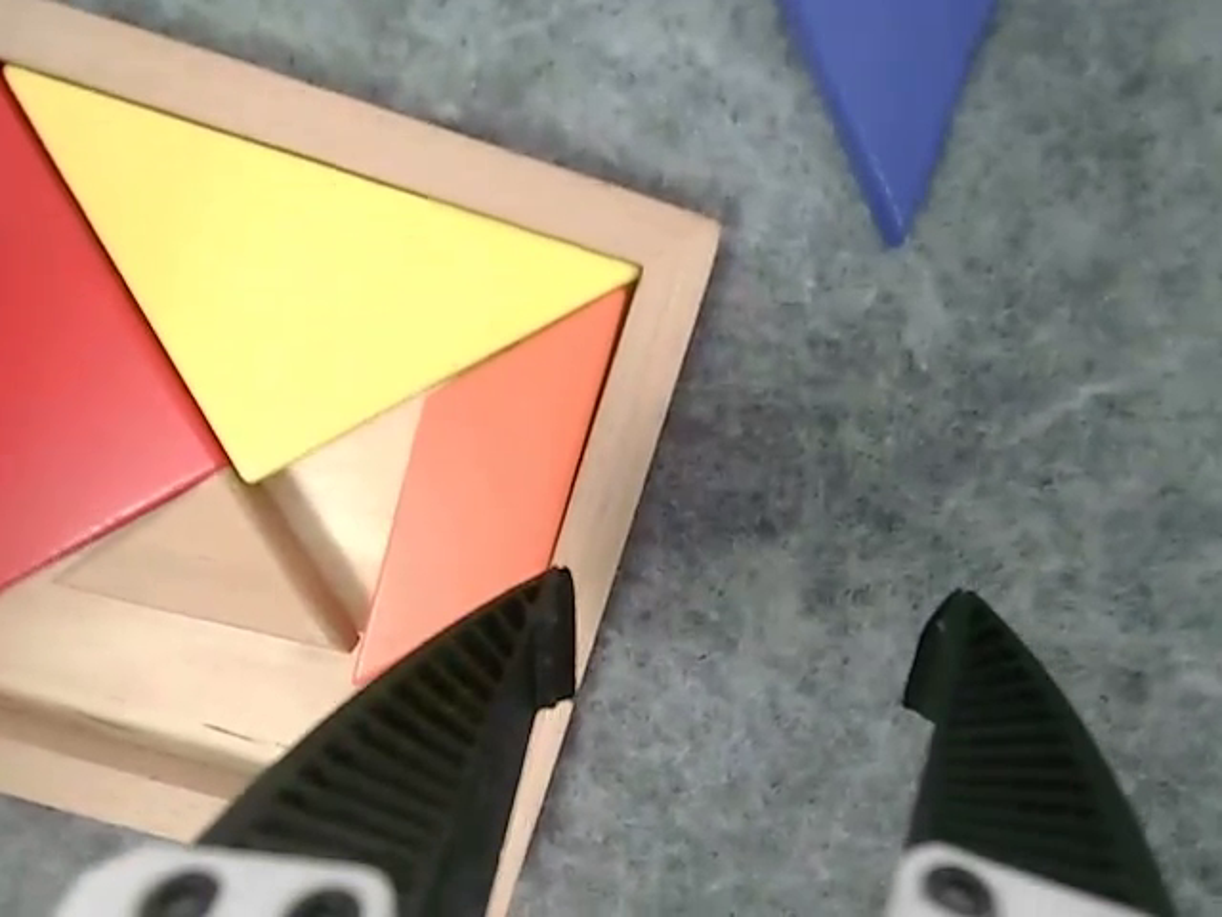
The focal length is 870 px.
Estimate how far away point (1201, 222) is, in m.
0.141
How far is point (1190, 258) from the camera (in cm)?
14.2
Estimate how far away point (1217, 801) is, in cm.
15.3
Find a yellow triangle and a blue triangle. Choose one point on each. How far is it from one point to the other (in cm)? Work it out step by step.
Yellow triangle: at (308, 291), depth ≈ 13.6 cm
Blue triangle: at (888, 62), depth ≈ 12.9 cm
Offset across the image ≈ 9.4 cm
Depth offset = 13.6 - 12.9 = 0.7 cm
Straight-line distance = √(offset across the image² + depth offset²) = √(9.4² + 0.7²) = 9.4 cm
